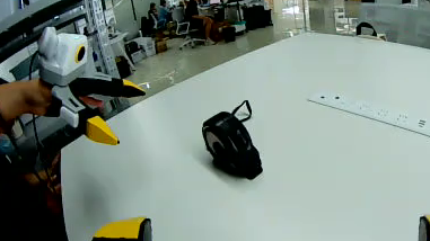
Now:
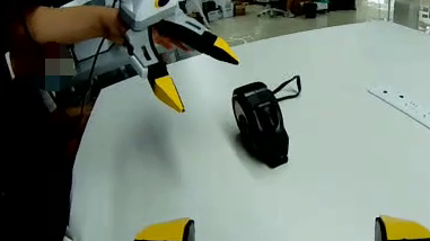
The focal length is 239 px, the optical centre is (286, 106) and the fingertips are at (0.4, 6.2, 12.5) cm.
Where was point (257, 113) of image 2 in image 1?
[231, 137]
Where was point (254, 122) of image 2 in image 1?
[230, 145]
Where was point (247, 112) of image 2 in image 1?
[222, 138]
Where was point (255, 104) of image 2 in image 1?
[228, 130]
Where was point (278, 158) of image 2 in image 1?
[254, 170]
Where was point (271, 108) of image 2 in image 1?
[241, 130]
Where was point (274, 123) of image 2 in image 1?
[246, 142]
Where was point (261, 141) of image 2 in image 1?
[237, 160]
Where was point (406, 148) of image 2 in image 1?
[353, 136]
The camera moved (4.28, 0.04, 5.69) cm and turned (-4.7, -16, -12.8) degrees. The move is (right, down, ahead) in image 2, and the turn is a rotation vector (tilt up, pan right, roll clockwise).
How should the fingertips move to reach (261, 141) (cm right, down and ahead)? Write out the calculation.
Same point in image 1: (237, 160)
Lens distortion: small
Corrected for the turn = (237, 160) rotated by (4.7, 16, 12.8) degrees = (296, 134)
Parallax in x = 296 − 261 = 35 px
Pixels from centre = 296 − 286 = 10 px
Depth = (focal length × move right − pixels from centre × move ahead) ÷ parallax = (239 × 4.28 − 10 × 5.69) ÷ 35 = (1022.92 − 56.9) ÷ 35 = 966.02 ÷ 35 = 27.6 cm
Right of the camera = (x − centre x) × depth ÷ focal length = (261 − 286) × 27.6 ÷ 239 = -2.9 cm
Down from the camera = (y − centre y) × depth ÷ focal length = (141 − 106) × 27.6 ÷ 239 = 4.0 cm
Offset = (right, down, depth) − fingertips = (-2.9, 4.0, 27.6) − (0.4, 6.2, 12.5) = (-3.3, -2.2, 15.1) cm
Is that point where the fingertips would close? no
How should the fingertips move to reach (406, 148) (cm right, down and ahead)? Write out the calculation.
Same point in image 1: (353, 136)
Lens distortion: too large to triangulate
Depth ≈ 30.5 cm
Right of the camera ≈ 17.1 cm
Down from the camera ≈ 5.9 cm
Offset = (right, down, depth) − fingertips = (17.1, 5.9, 30.5) − (0.4, 6.2, 12.5) = (16.7, -0.3, 18.0) cm
Is that point where the fingertips would close? no
